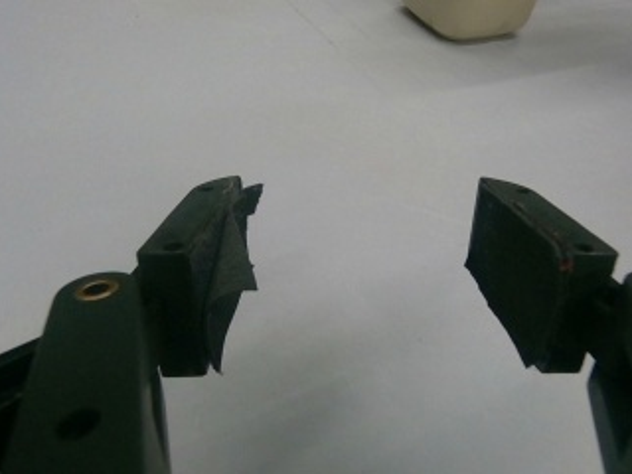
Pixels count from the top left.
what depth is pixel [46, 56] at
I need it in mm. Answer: 249 millimetres
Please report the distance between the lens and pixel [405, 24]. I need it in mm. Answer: 319 millimetres
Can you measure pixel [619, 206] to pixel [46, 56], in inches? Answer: 12 inches
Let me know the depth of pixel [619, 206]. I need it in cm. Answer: 20 centimetres
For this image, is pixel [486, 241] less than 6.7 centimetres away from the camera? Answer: no
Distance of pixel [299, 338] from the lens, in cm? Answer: 14 centimetres
